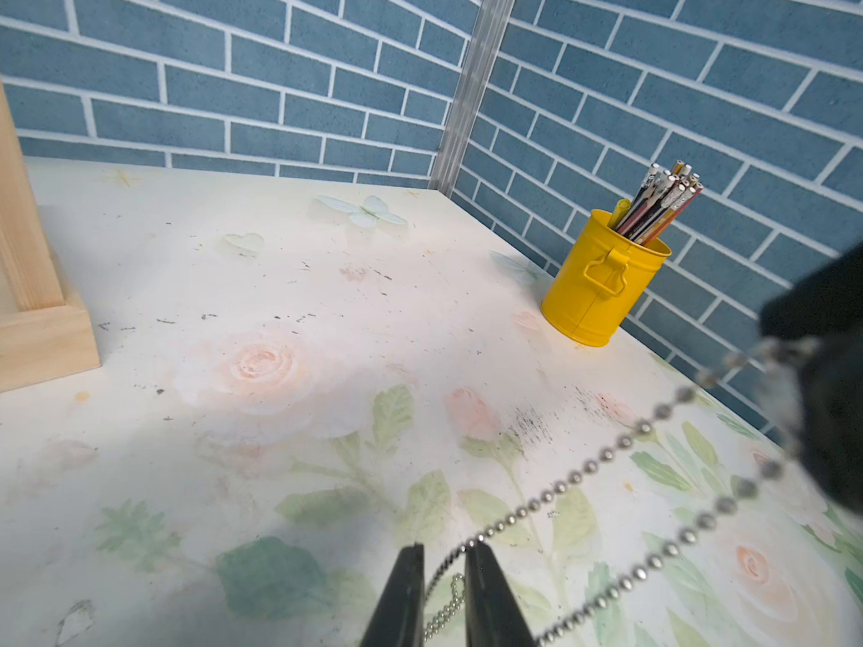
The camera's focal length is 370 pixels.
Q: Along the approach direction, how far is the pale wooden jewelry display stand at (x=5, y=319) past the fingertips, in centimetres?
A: Close to 9.2 centimetres.
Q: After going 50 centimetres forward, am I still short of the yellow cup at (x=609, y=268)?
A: No.
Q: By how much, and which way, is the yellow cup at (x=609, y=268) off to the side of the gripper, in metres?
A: Roughly 0.166 metres right for the yellow cup at (x=609, y=268).
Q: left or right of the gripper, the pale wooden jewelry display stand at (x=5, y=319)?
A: Hmm, left.
